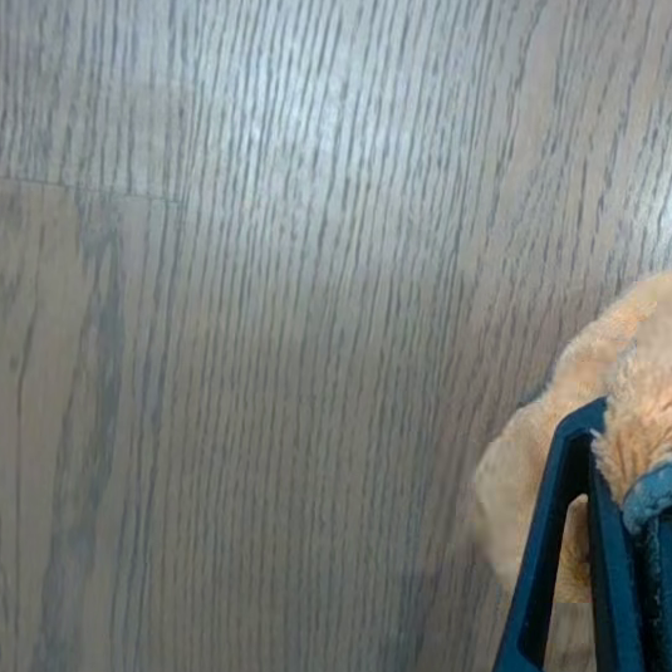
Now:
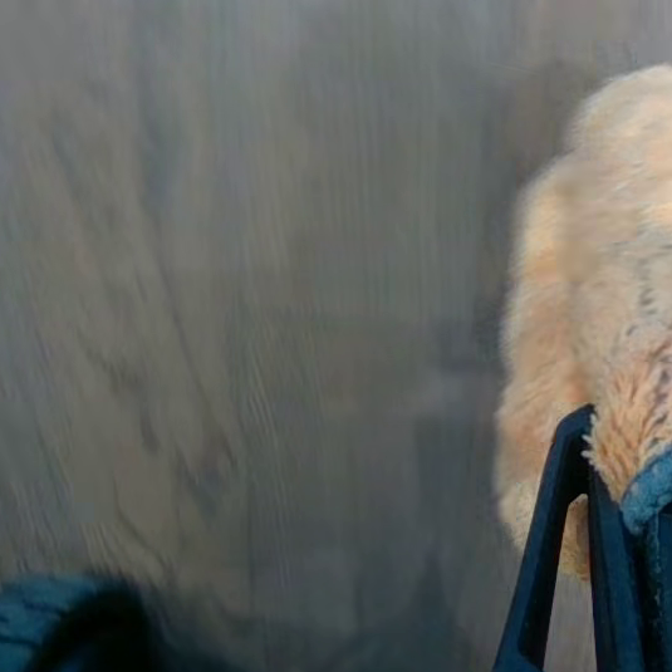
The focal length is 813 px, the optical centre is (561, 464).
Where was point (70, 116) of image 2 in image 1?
out of view
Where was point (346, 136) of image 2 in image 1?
[262, 634]
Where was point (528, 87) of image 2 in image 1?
[451, 595]
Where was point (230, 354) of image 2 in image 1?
out of view
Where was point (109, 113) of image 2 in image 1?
[21, 602]
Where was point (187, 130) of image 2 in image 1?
[99, 621]
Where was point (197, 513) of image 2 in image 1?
out of view
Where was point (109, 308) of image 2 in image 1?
out of view
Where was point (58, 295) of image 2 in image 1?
out of view
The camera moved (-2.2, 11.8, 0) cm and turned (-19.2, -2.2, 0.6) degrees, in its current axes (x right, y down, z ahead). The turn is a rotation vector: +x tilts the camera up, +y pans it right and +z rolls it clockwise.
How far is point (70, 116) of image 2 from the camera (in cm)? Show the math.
Same point in image 1: out of view, so can't triangulate
Depth ≈ 42.7 cm
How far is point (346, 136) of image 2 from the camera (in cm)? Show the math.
Same point in image 1: (262, 634)
Lens distortion: small
Without the rotation = (262, 634) rotated by (19.2, 2.2, -0.6) degrees = (301, 361)
Parallax in y = 361 - 136 = 225 px
Pixels from centre = 361 - 464 = -103 px
Depth = (focal length · move down - pixels from centre · move ahead) / parallax = (813 · 11.8 - (-103) · 0) / 225 = (9593.4 - 0) / 225 = 9593.4 / 225 = 42.6 cm
